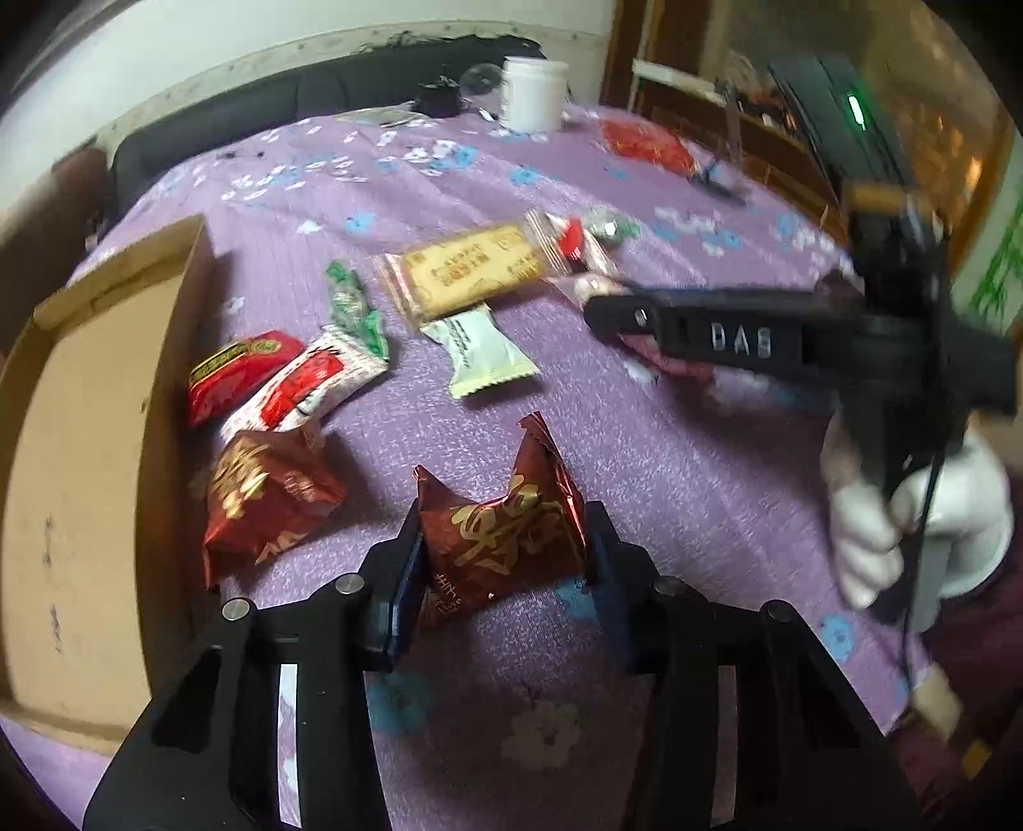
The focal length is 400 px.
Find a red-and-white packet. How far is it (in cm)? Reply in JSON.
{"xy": [335, 365], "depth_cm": 14.9}
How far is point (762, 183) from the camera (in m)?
0.756
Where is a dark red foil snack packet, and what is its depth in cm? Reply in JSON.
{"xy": [520, 541], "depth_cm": 9.4}
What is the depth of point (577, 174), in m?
0.321
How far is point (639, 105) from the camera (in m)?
1.080
